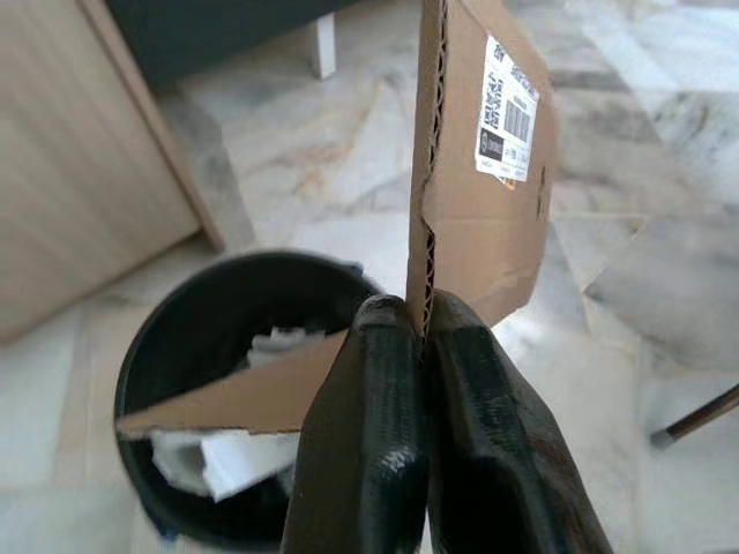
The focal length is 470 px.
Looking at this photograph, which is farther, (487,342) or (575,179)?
(575,179)

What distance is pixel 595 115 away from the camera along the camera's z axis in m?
0.99

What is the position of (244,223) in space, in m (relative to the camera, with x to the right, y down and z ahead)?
(-0.229, -0.100, 0.856)

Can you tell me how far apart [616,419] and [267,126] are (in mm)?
827

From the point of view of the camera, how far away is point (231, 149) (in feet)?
3.02

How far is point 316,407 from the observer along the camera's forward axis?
6.7 cm

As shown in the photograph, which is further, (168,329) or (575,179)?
(575,179)

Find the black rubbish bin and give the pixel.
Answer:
(221, 345)

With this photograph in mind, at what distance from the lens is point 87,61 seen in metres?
0.44

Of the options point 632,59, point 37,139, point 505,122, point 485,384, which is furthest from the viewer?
point 632,59

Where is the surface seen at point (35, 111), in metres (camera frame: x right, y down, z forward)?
(-0.320, -0.160, 0.448)

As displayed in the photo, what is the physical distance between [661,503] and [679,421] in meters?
0.13

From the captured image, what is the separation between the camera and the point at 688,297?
83.9 centimetres

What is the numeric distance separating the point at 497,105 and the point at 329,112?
2.837 feet

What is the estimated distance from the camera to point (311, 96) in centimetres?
97.8

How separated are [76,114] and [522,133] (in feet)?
1.56

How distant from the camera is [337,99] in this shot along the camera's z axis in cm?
97.7

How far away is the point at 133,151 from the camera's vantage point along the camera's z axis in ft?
1.82
